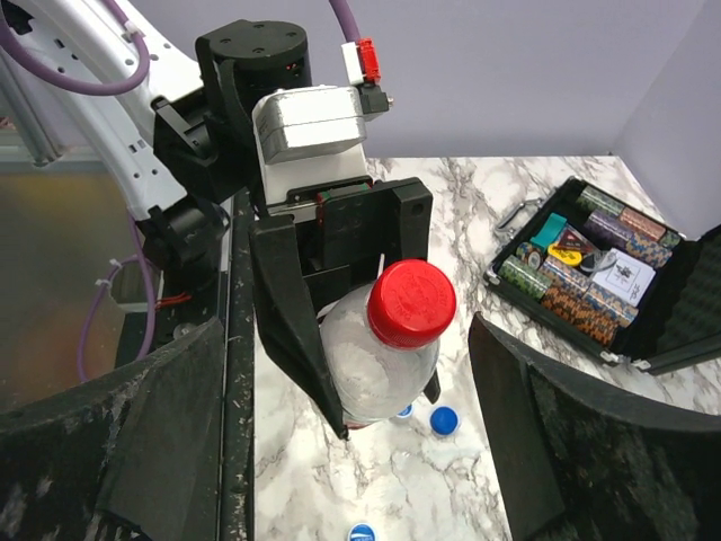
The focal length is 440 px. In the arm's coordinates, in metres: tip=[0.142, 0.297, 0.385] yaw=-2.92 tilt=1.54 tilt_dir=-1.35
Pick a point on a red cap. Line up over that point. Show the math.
Red cap: at (411, 303)
Spot straight below the gripper: (312, 522)
Error right in the picture ≈ 0.024 m
Error up in the picture ≈ 0.013 m
Picture right, in the arm's axes = (cos(yaw), sin(yaw)) = (cos(-2.92), sin(-2.92)) = (-0.976, -0.220)
Picture up, in the arm's axes = (-sin(yaw), cos(yaw)) = (0.220, -0.976)
Move = error right · picture right + error up · picture up = 0.024 · (-0.976, -0.220) + 0.013 · (0.220, -0.976) = (-0.021, -0.018) m
New position = tip + move = (0.142, 0.297) + (-0.021, -0.018) = (0.121, 0.279) m
Length of the move = √((-0.021)² + (-0.018)²) = 0.028 m
Lined up to begin with (within 0.02 m)? 0.028 ≥ 0.02, so no
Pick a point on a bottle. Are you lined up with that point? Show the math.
Bottle: at (381, 331)
Spot straight below the gripper: (312, 522)
Error right in the picture ≈ 0.015 m
Error up in the picture ≈ 0.008 m
Picture right, in the arm's axes = (cos(yaw), sin(yaw)) = (cos(-2.92), sin(-2.92)) = (-0.976, -0.220)
Picture up, in the arm's axes = (-sin(yaw), cos(yaw)) = (0.220, -0.976)
Move = error right · picture right + error up · picture up = 0.015 · (-0.976, -0.220) + 0.008 · (0.220, -0.976) = (-0.013, -0.011) m
New position = tip + move = (0.142, 0.297) + (-0.013, -0.011) = (0.129, 0.286) m
Length of the move = √((-0.013)² + (-0.011)²) = 0.017 m
Lined up (within 0.02 m)? 0.017 < 0.02, so yes
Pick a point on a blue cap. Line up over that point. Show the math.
Blue cap: at (444, 419)
Spot straight below the gripper: (312, 522)
Error right in the picture ≈ 0.143 m
Error up in the picture ≈ 0.103 m
Picture right, in the arm's axes = (cos(yaw), sin(yaw)) = (cos(-2.92), sin(-2.92)) = (-0.976, -0.220)
Picture up, in the arm's axes = (-sin(yaw), cos(yaw)) = (0.220, -0.976)
Move = error right · picture right + error up · picture up = 0.143 · (-0.976, -0.220) + 0.103 · (0.220, -0.976) = (-0.117, -0.132) m
New position = tip + move = (0.142, 0.297) + (-0.117, -0.132) = (0.025, 0.165) m
Length of the move = √((-0.117)² + (-0.132)²) = 0.176 m
Lined up to begin with (within 0.02 m)? 0.176 ≥ 0.02, so no
